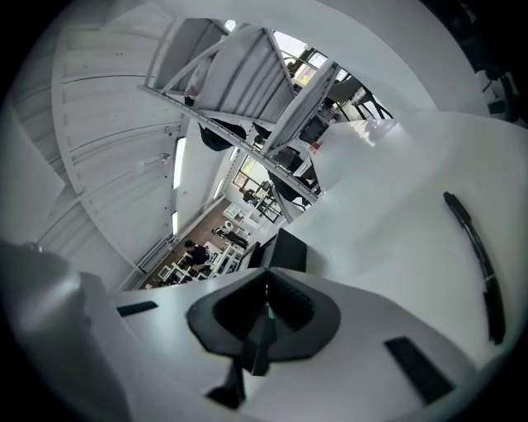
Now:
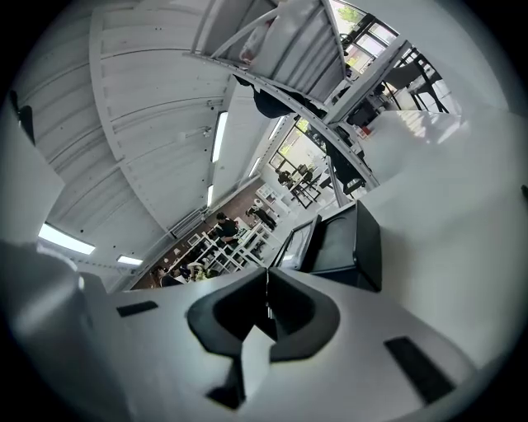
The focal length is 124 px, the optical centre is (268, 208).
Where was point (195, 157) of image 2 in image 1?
[156, 185]
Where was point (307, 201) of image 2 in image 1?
[273, 216]
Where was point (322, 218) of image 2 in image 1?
[260, 244]
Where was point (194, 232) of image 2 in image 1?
[163, 264]
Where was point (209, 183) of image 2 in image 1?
[172, 210]
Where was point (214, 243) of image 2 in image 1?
[187, 273]
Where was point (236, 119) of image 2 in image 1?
[194, 144]
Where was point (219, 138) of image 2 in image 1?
[178, 163]
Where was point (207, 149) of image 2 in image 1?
[167, 176]
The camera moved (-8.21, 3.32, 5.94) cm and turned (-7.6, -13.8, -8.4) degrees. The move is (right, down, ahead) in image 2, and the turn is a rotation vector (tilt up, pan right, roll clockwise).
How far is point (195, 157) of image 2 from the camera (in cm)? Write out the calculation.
Match in image 1: (156, 185)
Lens distortion: too large to triangulate
Depth by eye ≈ 250.8 cm
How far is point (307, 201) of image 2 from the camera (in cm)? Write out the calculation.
Match in image 1: (273, 216)
Lens distortion: small
Corrected for the turn = (273, 216) rotated by (7.6, 13.8, 8.4) degrees = (304, 202)
Parallax in x = 304 − 307 = -3 px, too small to triangulate
Depth by eye ≈ 381.2 cm
